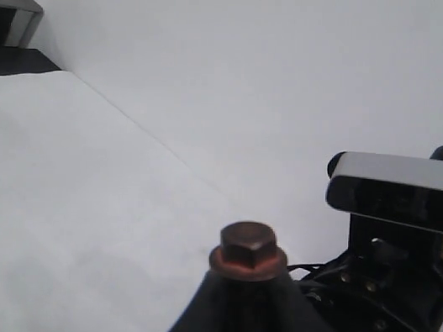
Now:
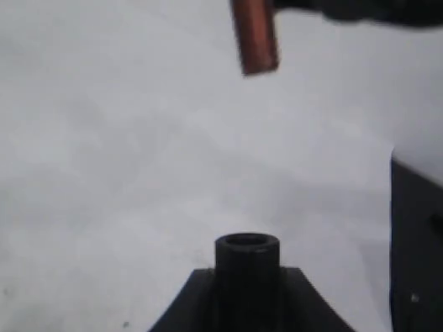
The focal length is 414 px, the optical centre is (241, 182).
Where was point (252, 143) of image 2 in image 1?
[206, 233]
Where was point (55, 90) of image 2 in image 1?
[48, 156]
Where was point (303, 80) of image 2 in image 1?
[257, 189]
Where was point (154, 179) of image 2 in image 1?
[119, 251]
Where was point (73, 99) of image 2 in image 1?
[62, 167]
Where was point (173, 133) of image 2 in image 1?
[141, 212]
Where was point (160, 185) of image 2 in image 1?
[124, 257]
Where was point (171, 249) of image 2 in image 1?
[124, 317]
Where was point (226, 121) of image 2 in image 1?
[187, 210]
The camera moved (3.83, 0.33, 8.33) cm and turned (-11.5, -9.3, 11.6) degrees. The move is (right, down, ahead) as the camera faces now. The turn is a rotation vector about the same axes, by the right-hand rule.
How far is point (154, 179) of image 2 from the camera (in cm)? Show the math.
Same point in image 1: (119, 251)
Lens distortion: small
Corrected for the turn = (119, 251) rotated by (11.5, 9.3, -11.6) degrees = (198, 182)
Disparity in x = 198 - 154 = 44 px
Pixels from centre = 198 - 241 = -43 px
Depth = (focal length * move right - pixels from centre * move ahead) / disparity = (414 * 3.83 - (-43) * 8.33) / 44 = (1585.62 - (-358.19)) / 44 = 1943.81 / 44 = 44.2 cm
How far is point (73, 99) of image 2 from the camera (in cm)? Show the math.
Same point in image 1: (62, 167)
Lens distortion: small
Corrected for the turn = (62, 167) rotated by (11.5, 9.3, -11.6) degrees = (127, 115)
Disparity in x = 127 - 73 = 54 px
Pixels from centre = 127 - 241 = -114 px
Depth = (focal length * move right - pixels from centre * move ahead) / disparity = (414 * 3.83 - (-114) * 8.33) / 54 = (1585.62 - (-949.62)) / 54 = 2535.24 / 54 = 46.9 cm
